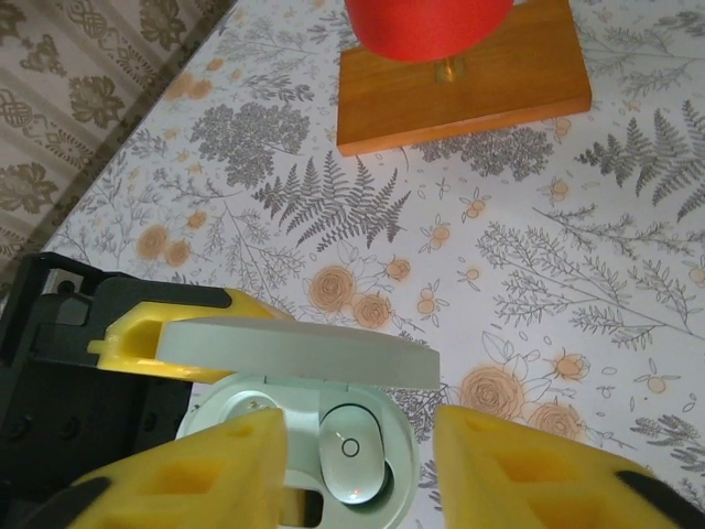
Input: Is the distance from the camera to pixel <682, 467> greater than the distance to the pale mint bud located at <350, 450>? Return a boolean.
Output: true
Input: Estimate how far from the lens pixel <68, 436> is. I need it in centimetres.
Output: It's roughly 12.7 cm from the lens.
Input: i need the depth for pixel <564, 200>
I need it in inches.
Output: Looks like 12.7 in.
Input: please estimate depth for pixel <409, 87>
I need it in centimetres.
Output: Pixel <409, 87> sits about 39.1 cm away.
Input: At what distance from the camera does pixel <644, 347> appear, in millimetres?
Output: 270 mm, roughly.
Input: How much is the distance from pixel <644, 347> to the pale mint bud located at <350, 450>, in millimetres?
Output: 253 mm or so.
